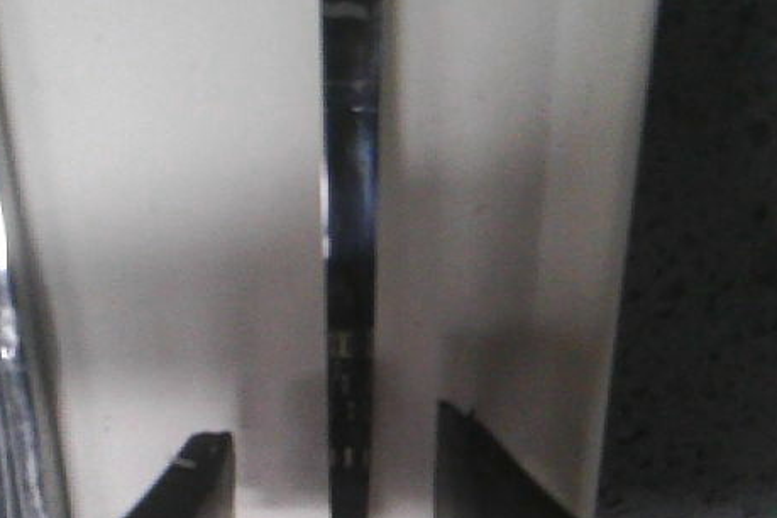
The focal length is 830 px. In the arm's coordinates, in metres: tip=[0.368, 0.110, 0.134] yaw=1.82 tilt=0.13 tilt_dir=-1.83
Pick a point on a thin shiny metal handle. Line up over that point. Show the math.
Thin shiny metal handle: at (26, 498)
Going straight down, the gripper lands at: (354, 435)
Error right in the picture: about -0.055 m
Error up in the picture: about -0.012 m
Picture right, in the arm's axes = (cos(yaw), sin(yaw)) = (cos(1.82), sin(1.82)) = (-0.247, 0.969)
Picture up, in the arm's axes = (-sin(yaw), cos(yaw)) = (-0.969, -0.247)
Move = error right * picture right + error up * picture up = -0.055 * (-0.247, 0.969) + (-0.012) * (-0.969, -0.247) = (0.025, -0.050) m
Goal = tip + move = (0.368, 0.110) + (0.025, -0.050) = (0.393, 0.060) m
Distance to move = sqrt(0.025^2 + (-0.050)^2) = 0.056 m
Already lined up (within 0.02 m)? 0.056 >= 0.02, so no
